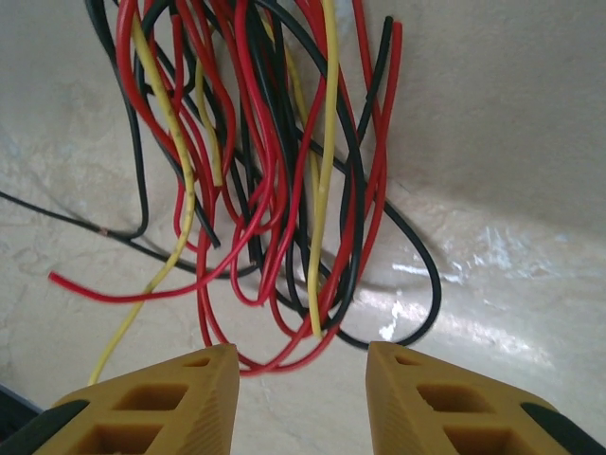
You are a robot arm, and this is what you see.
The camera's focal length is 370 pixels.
I'd like the distance from the camera to the point at <105, 86>. No need to be exact. Tell me briefly. -> Approximately 190 millimetres.
I'd like the distance from the camera to the point at <224, 28>. No need to be exact. Tell me briefly. -> Approximately 146 millimetres.
I'd like the distance from the camera to the point at <188, 117>. No need to be exact. Tell me briefly. -> Approximately 159 millimetres.
I'd like the distance from the camera to the point at <424, 17>. No need to be exact. Tell me briefly. -> Approximately 126 millimetres.
I'd like the distance from the camera to the point at <374, 321>. No need to be exact. Tell me briefly. -> Approximately 162 millimetres.
I'd like the distance from the camera to the point at <146, 406>. No need to be exact. Tell me briefly. -> Approximately 74 millimetres.
The point at <414, 195> — depth? No need to be exact. Answer in a sentence. -> It's about 142 millimetres away.
